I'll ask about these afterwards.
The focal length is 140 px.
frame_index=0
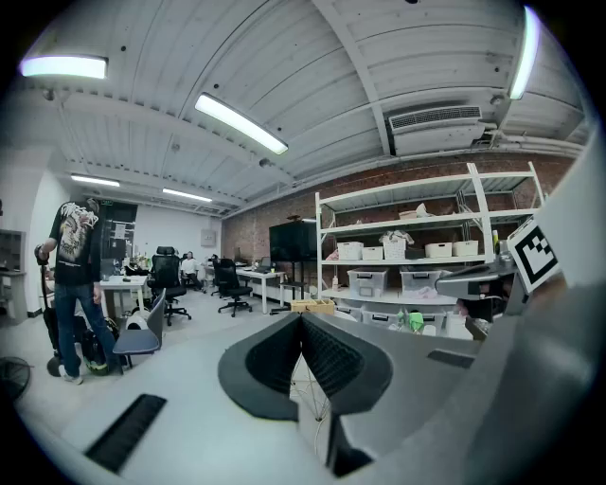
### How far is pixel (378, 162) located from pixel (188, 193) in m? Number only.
4.06

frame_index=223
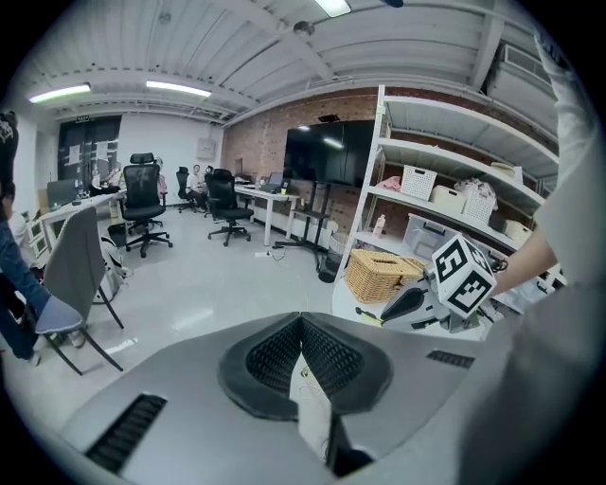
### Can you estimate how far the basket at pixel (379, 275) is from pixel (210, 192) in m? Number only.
2.37

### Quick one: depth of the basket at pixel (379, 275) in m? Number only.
0.31

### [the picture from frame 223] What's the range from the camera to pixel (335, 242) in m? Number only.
1.67

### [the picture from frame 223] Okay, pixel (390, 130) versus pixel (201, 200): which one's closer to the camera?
pixel (390, 130)

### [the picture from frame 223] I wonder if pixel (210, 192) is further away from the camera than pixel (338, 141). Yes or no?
Yes.

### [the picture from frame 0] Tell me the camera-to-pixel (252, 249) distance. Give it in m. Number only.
4.03

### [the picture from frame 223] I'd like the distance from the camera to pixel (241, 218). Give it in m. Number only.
1.99

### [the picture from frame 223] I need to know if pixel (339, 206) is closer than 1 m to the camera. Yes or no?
No.

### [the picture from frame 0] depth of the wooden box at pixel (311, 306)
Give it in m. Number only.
0.95

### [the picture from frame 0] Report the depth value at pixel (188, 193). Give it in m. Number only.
2.82

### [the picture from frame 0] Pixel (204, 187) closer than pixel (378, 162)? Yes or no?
No.

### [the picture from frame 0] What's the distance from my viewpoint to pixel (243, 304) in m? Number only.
2.93

